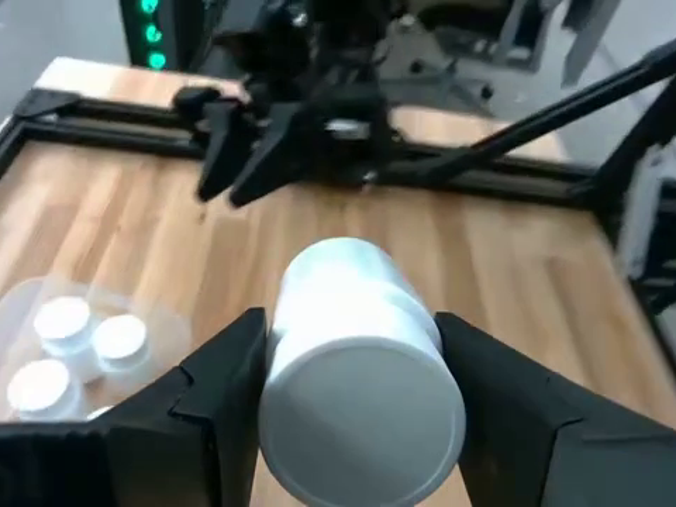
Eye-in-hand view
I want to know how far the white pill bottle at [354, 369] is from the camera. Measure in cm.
8.3 cm
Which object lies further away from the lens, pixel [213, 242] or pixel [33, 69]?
pixel [33, 69]
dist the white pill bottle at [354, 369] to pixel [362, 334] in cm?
0.7 cm
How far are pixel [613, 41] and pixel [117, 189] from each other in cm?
265.9 cm
